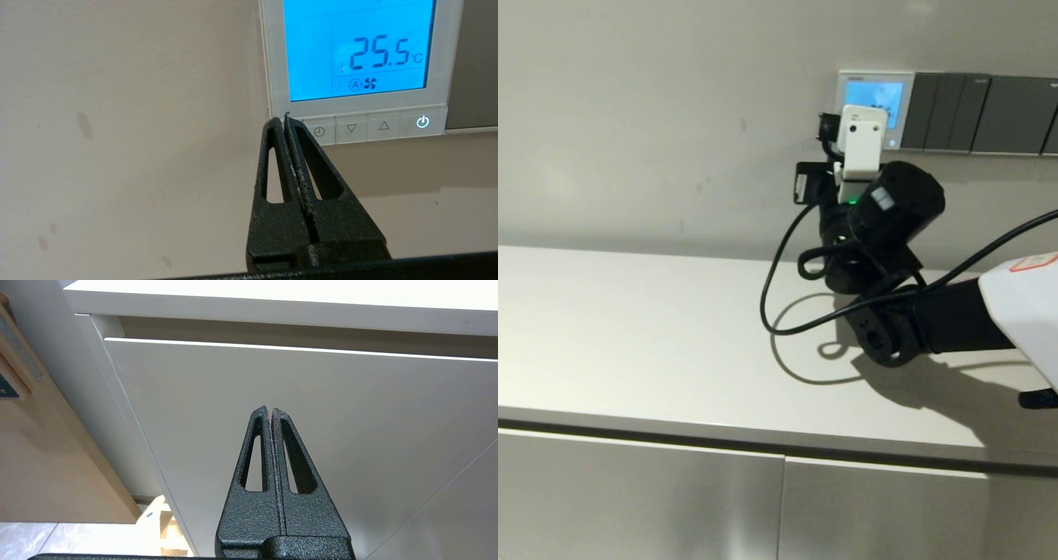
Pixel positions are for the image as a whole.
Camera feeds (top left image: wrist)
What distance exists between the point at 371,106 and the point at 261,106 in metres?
0.05

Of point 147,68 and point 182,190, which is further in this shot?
point 182,190

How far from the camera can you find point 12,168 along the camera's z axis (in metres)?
0.15

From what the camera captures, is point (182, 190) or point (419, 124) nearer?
point (419, 124)

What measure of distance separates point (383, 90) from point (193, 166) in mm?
107

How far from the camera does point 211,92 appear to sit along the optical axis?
0.436ft

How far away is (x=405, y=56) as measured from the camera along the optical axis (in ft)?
0.36

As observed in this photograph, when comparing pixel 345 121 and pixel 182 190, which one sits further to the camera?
pixel 182 190

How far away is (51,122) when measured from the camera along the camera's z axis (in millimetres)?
142

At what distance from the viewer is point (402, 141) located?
0.447 ft

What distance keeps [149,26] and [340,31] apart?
9.1 centimetres

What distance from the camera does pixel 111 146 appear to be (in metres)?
0.15

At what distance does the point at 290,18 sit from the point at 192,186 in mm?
106

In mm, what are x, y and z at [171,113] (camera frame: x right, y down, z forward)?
(-44, -15, 138)

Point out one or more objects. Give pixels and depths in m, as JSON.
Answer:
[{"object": "lit power button", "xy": [423, 121], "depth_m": 0.118}, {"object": "clock", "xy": [320, 130], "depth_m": 0.122}]

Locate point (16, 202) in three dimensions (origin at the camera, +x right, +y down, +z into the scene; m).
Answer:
(-0.153, 0.040, 0.162)

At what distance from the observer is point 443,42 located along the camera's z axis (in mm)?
106

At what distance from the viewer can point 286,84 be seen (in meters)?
0.12
